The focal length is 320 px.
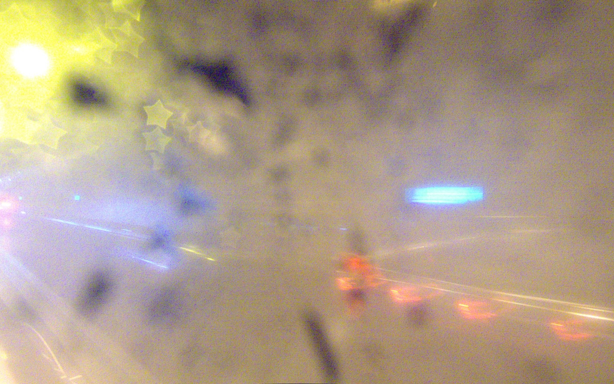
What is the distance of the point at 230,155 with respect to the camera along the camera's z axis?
10433mm

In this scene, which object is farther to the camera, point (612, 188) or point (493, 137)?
point (493, 137)

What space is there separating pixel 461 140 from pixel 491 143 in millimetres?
512

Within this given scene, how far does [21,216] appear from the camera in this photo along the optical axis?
27.4m

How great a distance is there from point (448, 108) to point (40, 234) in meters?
14.9

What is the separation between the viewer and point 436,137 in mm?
6073

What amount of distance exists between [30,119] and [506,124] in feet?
60.2

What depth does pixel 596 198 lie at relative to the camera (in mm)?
4565

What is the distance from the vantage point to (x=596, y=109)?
458cm

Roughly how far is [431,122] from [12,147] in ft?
90.3

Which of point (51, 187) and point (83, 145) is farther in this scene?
point (51, 187)

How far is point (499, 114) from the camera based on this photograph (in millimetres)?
5364

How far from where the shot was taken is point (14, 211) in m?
25.0

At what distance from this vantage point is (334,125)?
7.59 metres

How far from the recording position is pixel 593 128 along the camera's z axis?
182 inches

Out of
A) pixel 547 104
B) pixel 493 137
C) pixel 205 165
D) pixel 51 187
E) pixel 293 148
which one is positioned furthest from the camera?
pixel 51 187

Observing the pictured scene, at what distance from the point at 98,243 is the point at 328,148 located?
798 centimetres

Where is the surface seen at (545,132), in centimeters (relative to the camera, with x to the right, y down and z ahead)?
(378, -89, 497)

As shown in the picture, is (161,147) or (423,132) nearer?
(423,132)

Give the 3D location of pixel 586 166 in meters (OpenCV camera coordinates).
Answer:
(4.19, -0.35, 4.70)

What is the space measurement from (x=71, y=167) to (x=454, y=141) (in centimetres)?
2560

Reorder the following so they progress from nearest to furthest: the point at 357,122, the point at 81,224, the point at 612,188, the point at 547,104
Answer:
the point at 612,188, the point at 547,104, the point at 357,122, the point at 81,224

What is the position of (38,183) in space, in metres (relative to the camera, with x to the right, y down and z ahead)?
(-25.90, -0.67, 31.33)
